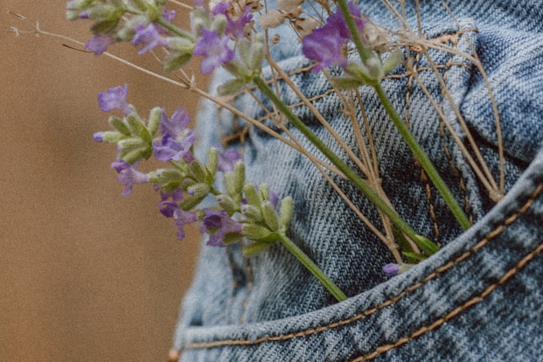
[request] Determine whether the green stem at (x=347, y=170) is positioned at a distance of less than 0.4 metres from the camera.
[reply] Yes
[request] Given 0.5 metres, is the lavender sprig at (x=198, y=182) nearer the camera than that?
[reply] Yes
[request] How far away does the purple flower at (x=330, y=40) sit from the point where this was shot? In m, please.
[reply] 0.191
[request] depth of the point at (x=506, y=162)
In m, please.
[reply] 0.221
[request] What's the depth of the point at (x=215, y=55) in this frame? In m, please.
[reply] 0.183
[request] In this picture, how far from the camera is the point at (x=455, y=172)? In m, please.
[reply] 0.227
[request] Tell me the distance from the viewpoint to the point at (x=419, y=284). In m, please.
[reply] 0.216
